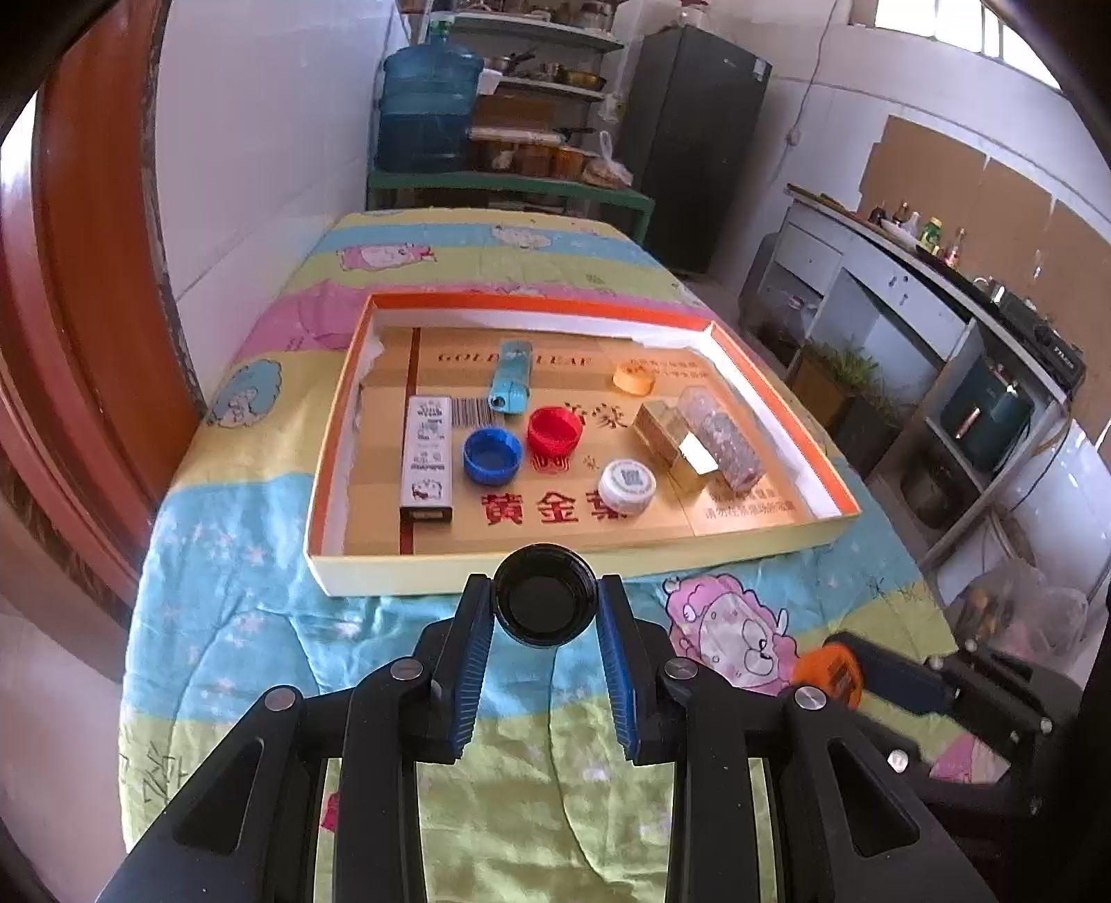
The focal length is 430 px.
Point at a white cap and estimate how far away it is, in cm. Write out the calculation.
Location: (627, 484)
Edges: (601, 472), (651, 500)
Size in pixels = √((651 - 601)² + (500 - 472)²) = 57 px
Real size ≈ 2.9 cm
Distance from the camera = focal length · real size / size in pixels = 430 · 2.9 / 57 = 21.9 cm
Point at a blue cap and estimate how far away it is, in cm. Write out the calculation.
Location: (492, 455)
Edges: (462, 457), (523, 457)
Size in pixels = 523 - 462 = 61 px
Real size ≈ 3.1 cm
Distance from the camera = focal length · real size / size in pixels = 430 · 3.1 / 61 = 21.9 cm
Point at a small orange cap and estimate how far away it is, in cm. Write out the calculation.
Location: (632, 378)
Edges: (615, 370), (654, 385)
Size in pixels = √((654 - 615)² + (385 - 370)²) = 42 px
Real size ≈ 2.9 cm
Distance from the camera = focal length · real size / size in pixels = 430 · 2.9 / 42 = 29.7 cm
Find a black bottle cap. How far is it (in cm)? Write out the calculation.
Location: (546, 605)
Edges: (542, 543), (549, 647)
Size in pixels = √((549 - 542)² + (647 - 543)²) = 104 px
Real size ≈ 3.0 cm
Distance from the camera = focal length · real size / size in pixels = 430 · 3.0 / 104 = 12.4 cm
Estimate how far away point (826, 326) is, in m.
1.190
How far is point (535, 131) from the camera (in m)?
0.914
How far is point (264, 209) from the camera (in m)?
0.275
